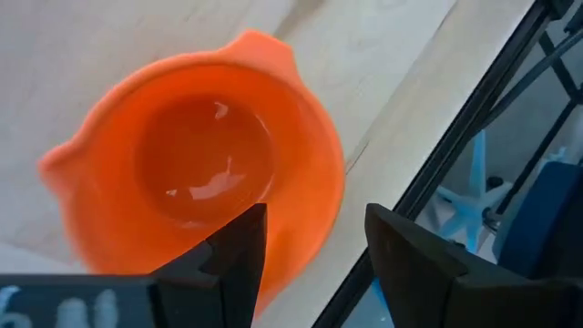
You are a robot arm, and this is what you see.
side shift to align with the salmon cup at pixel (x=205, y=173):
2.0in to the left
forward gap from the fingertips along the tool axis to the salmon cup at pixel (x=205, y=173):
1.2in
